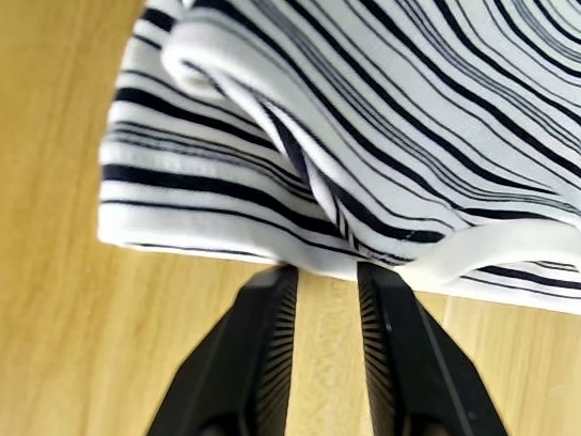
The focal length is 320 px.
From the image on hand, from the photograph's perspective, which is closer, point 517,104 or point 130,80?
point 130,80

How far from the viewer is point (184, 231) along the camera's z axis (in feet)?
0.299

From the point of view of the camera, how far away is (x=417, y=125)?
0.119 metres

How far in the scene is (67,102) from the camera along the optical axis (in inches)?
3.56

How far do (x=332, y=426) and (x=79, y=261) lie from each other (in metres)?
0.104

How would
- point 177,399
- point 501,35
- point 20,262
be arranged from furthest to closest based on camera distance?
point 501,35 > point 20,262 > point 177,399

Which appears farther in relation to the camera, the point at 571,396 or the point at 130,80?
the point at 571,396

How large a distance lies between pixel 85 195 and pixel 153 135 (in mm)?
25

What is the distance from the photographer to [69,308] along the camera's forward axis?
90mm

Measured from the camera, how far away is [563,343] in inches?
6.65

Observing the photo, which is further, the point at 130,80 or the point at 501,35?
the point at 501,35

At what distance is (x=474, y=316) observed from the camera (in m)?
0.140

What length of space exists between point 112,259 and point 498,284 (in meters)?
0.153

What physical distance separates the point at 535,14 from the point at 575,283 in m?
0.130

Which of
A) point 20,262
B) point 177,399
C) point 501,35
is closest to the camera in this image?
point 177,399

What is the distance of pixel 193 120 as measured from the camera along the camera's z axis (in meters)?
0.091

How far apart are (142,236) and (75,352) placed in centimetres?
3.8

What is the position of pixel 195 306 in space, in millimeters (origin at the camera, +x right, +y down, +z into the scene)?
(-29, 27, 99)

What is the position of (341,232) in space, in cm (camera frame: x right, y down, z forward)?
(1.7, 0.5, 10.6)

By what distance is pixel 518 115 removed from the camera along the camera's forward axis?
0.140 metres

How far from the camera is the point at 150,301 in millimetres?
96

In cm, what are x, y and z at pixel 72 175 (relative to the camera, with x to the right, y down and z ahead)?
(-5.8, -1.1, 8.9)

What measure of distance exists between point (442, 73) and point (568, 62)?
8.1 centimetres
